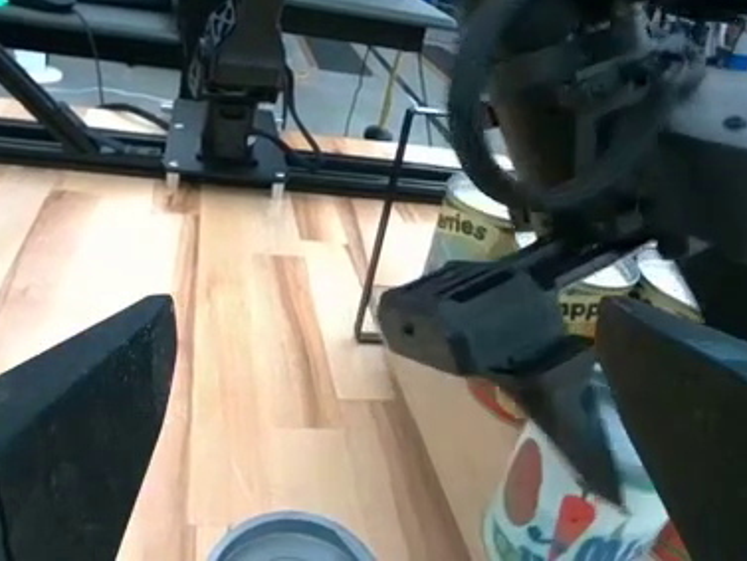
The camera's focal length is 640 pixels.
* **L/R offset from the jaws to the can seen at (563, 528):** right: 8.1 cm
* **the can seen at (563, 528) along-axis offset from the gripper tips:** 9.9 cm
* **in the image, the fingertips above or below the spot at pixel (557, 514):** above
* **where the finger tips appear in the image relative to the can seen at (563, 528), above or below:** above
